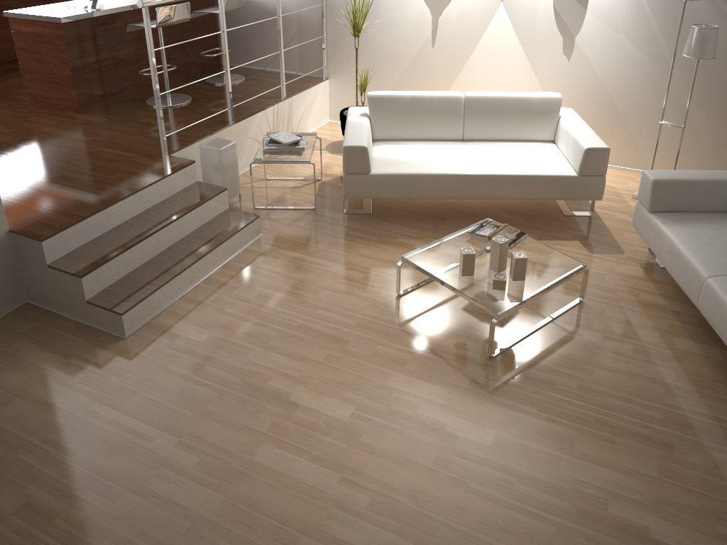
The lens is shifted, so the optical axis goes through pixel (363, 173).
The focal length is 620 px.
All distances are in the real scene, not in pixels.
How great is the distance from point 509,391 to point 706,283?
3.65ft

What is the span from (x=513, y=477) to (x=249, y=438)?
1.08 meters

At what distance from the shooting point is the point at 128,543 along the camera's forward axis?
217 centimetres

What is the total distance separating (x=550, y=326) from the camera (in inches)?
129

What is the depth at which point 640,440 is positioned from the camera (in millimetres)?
2584

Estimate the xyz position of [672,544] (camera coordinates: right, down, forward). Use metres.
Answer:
(1.08, 1.29, 2.16)

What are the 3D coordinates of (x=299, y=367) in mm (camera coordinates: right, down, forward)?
(-306, 935, 2992)

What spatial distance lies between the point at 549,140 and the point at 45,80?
4122 mm

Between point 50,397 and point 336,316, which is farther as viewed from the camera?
point 336,316

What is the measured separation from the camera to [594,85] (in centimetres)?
510

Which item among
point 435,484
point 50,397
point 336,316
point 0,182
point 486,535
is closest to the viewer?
point 486,535

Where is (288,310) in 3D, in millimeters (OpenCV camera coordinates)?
(-411, 754, 3412)

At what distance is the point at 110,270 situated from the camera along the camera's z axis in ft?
11.0

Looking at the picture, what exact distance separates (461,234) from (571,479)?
153 centimetres

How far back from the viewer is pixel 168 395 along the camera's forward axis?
9.26 feet

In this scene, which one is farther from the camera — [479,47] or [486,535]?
[479,47]

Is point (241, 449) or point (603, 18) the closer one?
point (241, 449)

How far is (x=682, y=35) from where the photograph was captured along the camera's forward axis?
4.68 m

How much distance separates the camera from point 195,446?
2559mm

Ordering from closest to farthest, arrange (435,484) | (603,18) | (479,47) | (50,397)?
(435,484) < (50,397) < (603,18) < (479,47)

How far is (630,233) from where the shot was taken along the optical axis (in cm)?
420

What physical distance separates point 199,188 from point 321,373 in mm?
1726

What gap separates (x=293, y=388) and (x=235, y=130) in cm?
259
